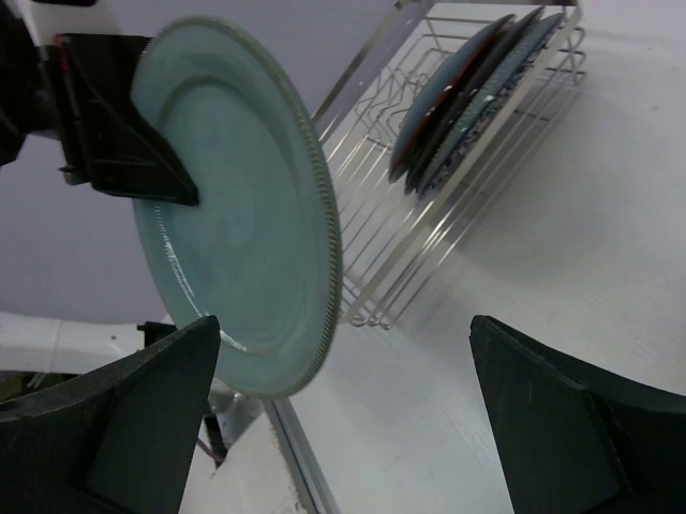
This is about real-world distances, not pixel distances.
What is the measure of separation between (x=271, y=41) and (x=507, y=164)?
463mm

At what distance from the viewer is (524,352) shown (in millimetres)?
104

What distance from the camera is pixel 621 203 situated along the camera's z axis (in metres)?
0.40

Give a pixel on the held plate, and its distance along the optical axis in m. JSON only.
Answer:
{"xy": [236, 214], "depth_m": 0.261}

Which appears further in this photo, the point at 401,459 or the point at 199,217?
the point at 401,459

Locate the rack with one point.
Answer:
(418,246)

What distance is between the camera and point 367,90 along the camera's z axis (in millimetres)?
779

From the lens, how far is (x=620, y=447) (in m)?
0.07

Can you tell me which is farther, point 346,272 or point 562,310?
point 346,272

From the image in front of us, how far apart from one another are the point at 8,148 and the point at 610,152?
0.55 meters

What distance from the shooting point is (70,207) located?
2.383 feet

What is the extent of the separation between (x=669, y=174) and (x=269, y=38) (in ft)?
2.02

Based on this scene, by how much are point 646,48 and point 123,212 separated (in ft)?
2.67

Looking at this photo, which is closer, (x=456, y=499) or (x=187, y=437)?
(x=187, y=437)

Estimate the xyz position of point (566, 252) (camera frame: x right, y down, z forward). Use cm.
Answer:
(21.8, -0.8, 41.9)

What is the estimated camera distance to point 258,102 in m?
0.21

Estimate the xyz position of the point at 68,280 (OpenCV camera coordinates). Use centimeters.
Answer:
(-53.3, 3.8, 79.5)

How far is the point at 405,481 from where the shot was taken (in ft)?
1.40

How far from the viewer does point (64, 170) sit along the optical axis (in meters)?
0.29
